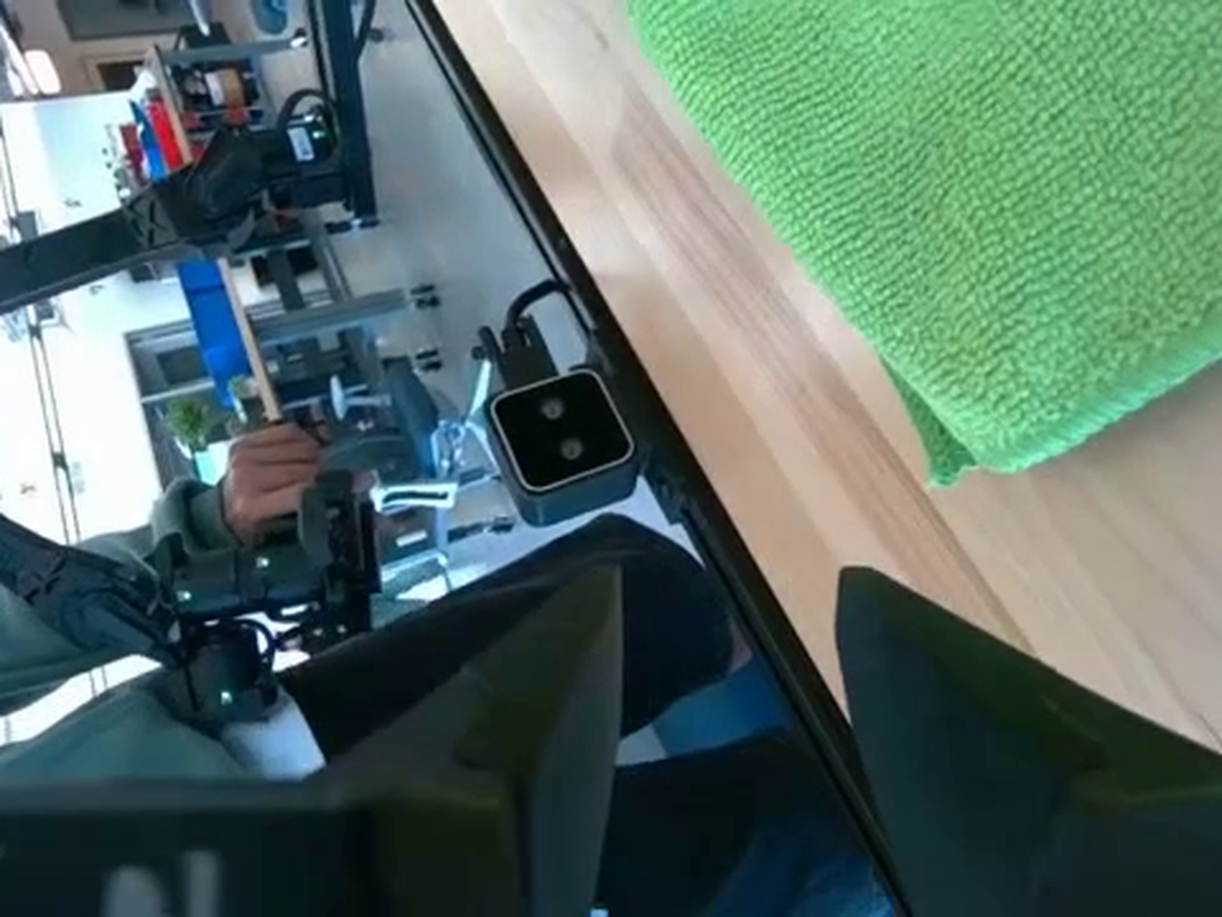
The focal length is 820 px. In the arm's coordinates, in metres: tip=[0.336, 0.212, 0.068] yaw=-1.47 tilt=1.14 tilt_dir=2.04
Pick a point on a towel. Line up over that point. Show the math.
Towel: at (1073, 110)
Going straight down, the gripper lands at: (1143, 439)
Gap right in the image ≈ -0.029 m
Gap up in the image ≈ 0.045 m
Image right, in the arm's axes = (cos(yaw), sin(yaw)) = (cos(-1.47), sin(-1.47)) = (0.101, -0.995)
Image up, in the arm's axes = (-sin(yaw), cos(yaw)) = (0.995, 0.101)
Move = gap right × image right + gap up × image up = -0.029 × (0.101, -0.995) + 0.045 × (0.995, 0.101) = (0.042, 0.033) m
Target = tip + move = (0.336, 0.212) + (0.042, 0.033) = (0.378, 0.245) m
Length of the move = √(0.042² + 0.033²) = 0.053 m
Already lined up (within 0.02 m)? 0.053 ≥ 0.02, so no
